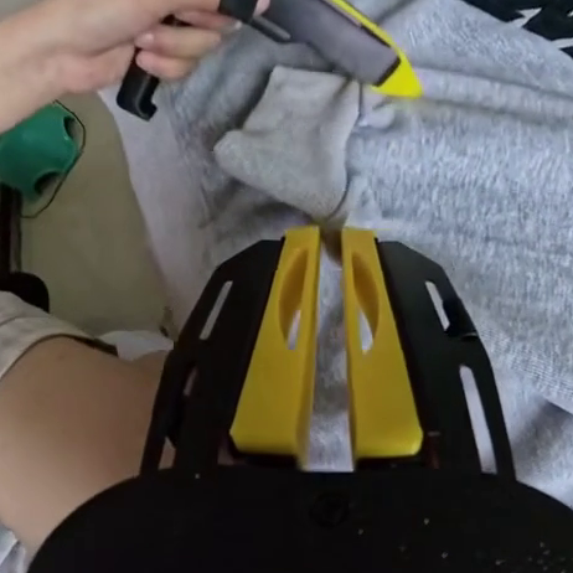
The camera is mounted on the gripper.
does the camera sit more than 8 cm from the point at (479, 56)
Yes.
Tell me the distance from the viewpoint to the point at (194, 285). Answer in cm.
24.9 cm.
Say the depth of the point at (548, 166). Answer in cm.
16.7 cm.
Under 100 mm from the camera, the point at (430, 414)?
Yes.
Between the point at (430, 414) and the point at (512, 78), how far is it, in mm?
254 mm.
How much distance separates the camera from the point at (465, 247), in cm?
18.6 cm.
